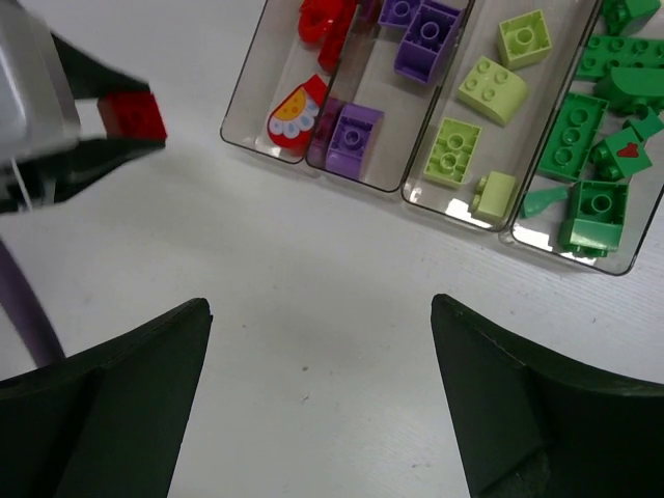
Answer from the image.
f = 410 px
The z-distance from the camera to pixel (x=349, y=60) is 324 millimetres.
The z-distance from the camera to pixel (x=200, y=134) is 404 millimetres.
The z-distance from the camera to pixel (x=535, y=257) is 327 millimetres.
